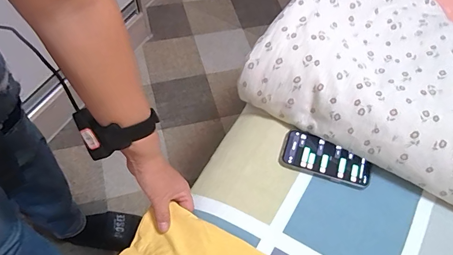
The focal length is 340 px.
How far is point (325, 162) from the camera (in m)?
0.557
